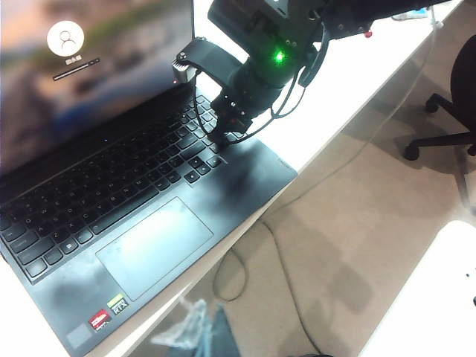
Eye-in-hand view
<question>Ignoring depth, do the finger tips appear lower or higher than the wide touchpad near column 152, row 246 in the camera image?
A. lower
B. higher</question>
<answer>A</answer>
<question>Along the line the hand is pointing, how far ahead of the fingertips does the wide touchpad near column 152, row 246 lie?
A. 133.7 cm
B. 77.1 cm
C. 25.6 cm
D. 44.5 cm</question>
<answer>C</answer>
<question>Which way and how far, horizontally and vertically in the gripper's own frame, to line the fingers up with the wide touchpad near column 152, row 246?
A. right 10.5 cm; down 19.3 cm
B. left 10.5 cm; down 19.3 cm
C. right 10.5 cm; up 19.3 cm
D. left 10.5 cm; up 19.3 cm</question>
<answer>B</answer>
